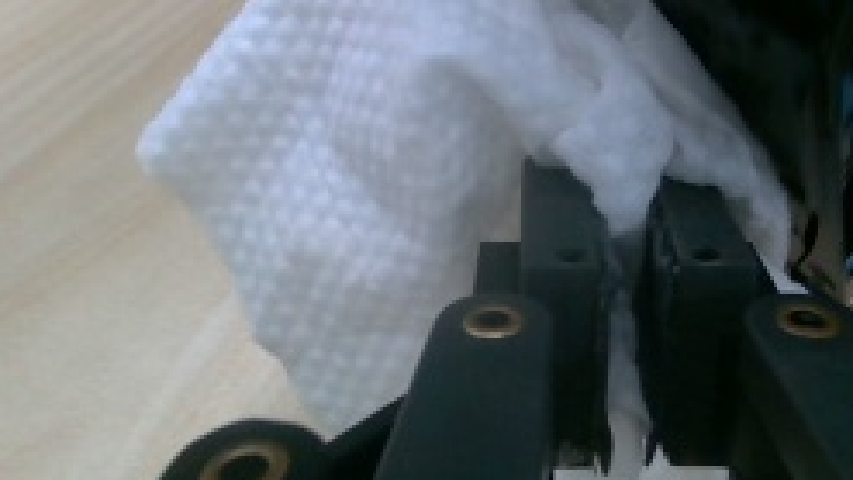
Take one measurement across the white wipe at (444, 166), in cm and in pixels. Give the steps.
Actual size ≈ 6.8 cm
Opposite edges: (241, 300), (663, 24)
Size in pixels = sqrt((663 - 241)^2 + (300 - 24)^2) = 504 px
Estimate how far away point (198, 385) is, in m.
0.157
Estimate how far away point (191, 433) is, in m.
0.151
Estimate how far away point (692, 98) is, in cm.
9.1
